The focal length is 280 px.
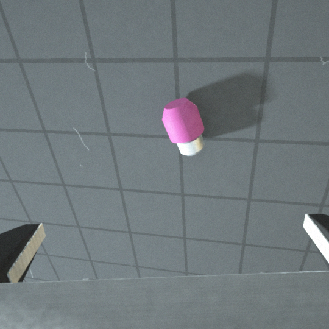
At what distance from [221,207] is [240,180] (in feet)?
0.112

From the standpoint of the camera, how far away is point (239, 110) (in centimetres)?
18.4

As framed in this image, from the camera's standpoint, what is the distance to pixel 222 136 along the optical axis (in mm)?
198

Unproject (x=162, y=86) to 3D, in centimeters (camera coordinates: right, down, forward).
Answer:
(-0.1, -5.2, 18.7)

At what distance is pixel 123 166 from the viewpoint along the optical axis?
0.764ft

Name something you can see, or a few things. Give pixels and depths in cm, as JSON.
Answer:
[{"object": "plug", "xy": [184, 125], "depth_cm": 17.3}]

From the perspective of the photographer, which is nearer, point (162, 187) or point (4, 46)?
point (4, 46)

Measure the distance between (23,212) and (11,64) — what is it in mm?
158

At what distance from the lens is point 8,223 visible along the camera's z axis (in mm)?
314

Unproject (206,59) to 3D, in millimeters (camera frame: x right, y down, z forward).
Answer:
(26, -64, 171)

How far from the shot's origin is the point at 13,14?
0.181 m

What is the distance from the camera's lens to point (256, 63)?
165 mm

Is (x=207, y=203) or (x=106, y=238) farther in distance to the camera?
(x=106, y=238)

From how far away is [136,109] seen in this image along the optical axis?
0.657 ft

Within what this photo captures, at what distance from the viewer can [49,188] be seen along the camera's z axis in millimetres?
268

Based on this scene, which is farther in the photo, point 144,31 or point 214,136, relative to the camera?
point 214,136

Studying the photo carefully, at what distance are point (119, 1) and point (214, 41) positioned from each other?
0.195ft

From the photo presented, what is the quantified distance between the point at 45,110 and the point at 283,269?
0.830ft
